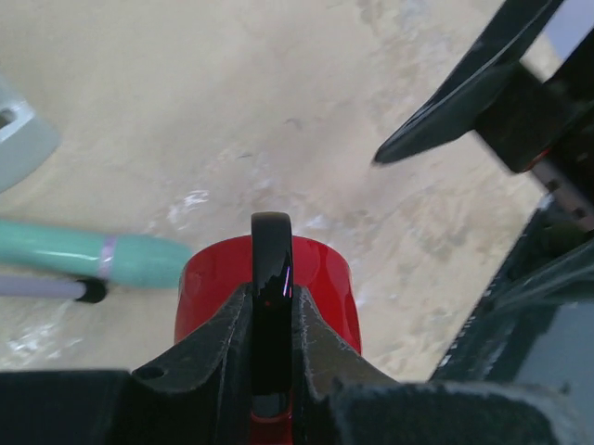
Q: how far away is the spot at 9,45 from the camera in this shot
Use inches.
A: ~12.8 in.
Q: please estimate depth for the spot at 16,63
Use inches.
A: ~12.8 in.
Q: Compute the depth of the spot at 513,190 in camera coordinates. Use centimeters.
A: ~58.0 cm.
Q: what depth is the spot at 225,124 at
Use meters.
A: ~0.400 m.
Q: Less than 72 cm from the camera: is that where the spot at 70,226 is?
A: Yes.
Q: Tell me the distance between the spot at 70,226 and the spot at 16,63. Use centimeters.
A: ~14.2 cm.
